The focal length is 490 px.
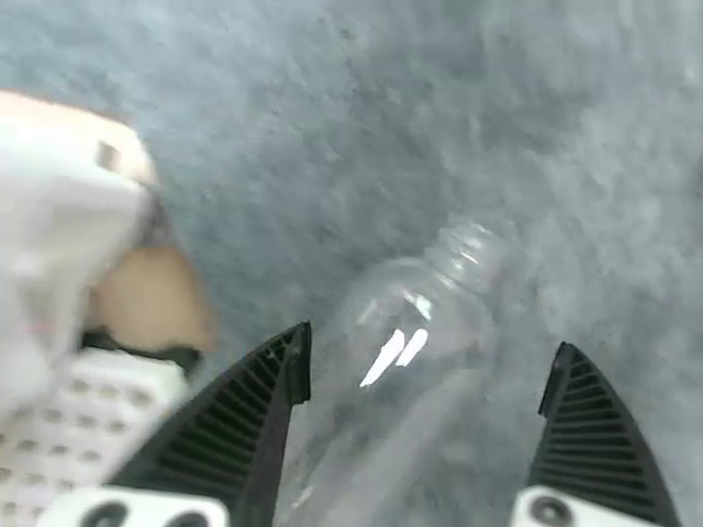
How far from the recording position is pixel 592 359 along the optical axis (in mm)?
158

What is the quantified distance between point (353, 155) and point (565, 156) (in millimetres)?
66

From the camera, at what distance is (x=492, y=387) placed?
0.159m

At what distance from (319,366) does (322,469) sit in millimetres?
34

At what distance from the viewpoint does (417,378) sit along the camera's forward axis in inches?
6.23

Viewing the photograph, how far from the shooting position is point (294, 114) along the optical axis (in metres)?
0.154

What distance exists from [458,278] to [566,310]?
0.117 ft

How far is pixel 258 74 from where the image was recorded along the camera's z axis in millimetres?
153

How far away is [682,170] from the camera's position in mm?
155

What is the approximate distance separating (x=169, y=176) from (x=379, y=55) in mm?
75

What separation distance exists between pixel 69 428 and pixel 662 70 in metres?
0.206

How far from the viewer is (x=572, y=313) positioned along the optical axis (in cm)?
15.7

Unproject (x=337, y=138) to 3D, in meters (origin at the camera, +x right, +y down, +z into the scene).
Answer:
(-0.008, -0.039, 0.154)

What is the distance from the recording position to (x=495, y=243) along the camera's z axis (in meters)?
0.156

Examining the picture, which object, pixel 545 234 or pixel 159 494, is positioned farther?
pixel 545 234

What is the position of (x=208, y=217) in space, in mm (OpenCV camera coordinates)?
(-48, -15, 155)

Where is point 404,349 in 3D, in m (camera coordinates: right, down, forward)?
(0.014, 0.027, 0.158)

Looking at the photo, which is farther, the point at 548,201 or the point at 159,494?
the point at 548,201

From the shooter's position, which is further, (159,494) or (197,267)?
(197,267)

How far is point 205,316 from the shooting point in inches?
6.17

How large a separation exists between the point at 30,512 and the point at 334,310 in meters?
0.105
